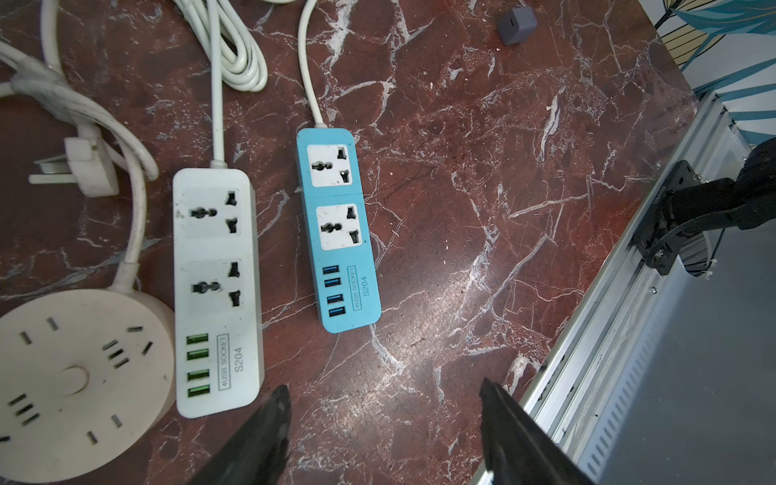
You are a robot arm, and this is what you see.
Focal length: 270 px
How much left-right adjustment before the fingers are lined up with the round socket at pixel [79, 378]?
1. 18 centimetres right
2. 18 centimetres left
2.
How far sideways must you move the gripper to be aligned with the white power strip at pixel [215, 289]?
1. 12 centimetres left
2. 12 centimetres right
1.
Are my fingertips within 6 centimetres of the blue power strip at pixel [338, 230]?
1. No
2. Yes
1.
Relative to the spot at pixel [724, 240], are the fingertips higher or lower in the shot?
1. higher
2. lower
2.
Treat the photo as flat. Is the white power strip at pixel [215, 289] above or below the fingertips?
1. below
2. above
2.
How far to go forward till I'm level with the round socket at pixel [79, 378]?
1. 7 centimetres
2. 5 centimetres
2.
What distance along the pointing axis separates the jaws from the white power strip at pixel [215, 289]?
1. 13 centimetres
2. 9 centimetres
2.
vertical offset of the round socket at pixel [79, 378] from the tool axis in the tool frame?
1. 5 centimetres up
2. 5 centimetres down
2.
